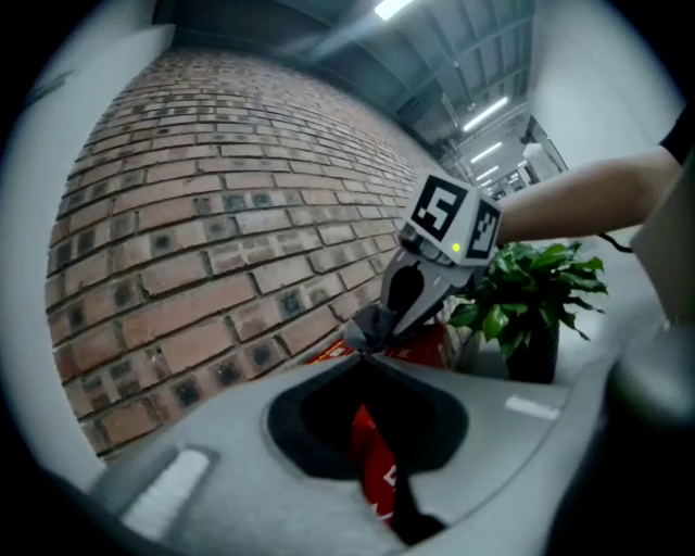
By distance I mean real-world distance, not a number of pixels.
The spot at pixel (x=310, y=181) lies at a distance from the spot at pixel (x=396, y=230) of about 373 mm.
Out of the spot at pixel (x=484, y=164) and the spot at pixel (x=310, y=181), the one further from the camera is the spot at pixel (x=484, y=164).
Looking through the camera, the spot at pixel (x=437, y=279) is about 166 mm away.
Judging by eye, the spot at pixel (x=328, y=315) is 335 mm from the camera.
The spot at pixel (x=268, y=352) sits 242 mm from the camera.
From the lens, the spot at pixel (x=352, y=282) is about 403 mm away.
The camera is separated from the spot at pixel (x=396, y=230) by 630 mm.
